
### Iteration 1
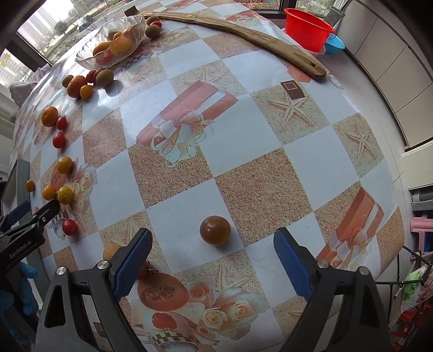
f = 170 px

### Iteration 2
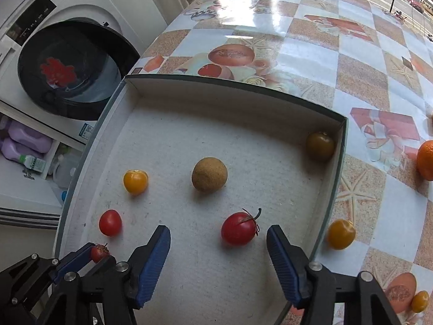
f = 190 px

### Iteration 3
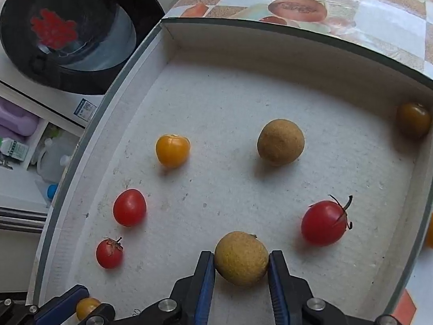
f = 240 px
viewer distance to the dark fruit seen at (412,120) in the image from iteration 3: 108mm
